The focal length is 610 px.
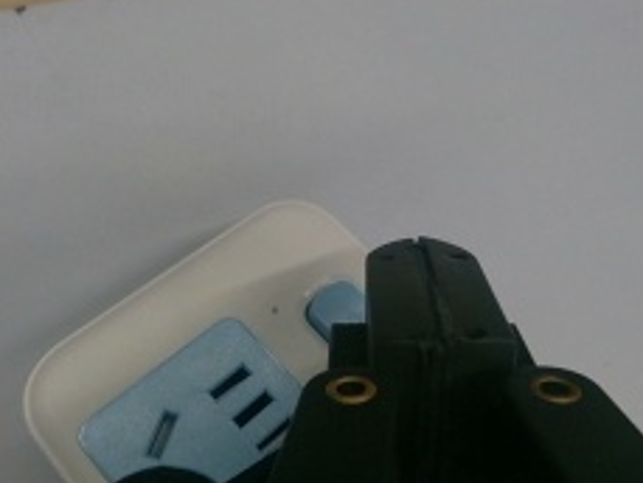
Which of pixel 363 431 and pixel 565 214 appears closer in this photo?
pixel 363 431

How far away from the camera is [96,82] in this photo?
176mm

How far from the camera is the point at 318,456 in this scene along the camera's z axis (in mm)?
61

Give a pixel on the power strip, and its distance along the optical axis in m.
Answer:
(186, 338), 0.113 m

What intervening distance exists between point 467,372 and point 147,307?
63 millimetres

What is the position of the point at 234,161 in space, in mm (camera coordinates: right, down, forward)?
(-24, -22, 170)

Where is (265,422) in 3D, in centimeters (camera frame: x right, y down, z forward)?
(-1.0, 3.2, 10.7)

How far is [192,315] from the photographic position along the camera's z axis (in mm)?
115

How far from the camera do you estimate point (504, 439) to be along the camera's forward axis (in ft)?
0.24

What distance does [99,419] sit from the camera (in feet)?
0.34

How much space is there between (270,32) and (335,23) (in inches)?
0.89

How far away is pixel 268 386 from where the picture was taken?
0.11m

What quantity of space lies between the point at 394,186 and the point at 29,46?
11.1 centimetres

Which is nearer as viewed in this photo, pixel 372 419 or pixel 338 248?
pixel 372 419

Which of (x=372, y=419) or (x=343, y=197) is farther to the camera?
(x=343, y=197)

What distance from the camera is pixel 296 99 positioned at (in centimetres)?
18.5

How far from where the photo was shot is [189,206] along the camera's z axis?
0.528 ft

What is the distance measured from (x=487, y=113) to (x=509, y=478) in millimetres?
147
